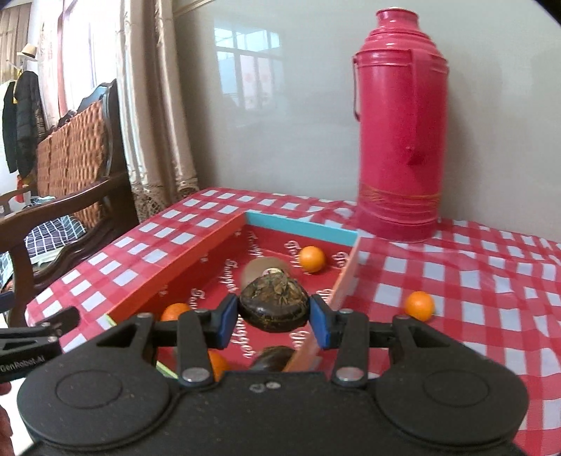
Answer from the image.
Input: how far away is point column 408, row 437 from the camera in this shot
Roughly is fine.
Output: Depth: 3 centimeters.
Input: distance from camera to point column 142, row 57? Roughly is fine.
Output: Its depth is about 48 centimeters.
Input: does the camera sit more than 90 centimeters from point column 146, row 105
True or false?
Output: False.
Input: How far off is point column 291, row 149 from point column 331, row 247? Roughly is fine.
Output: ~32 centimeters
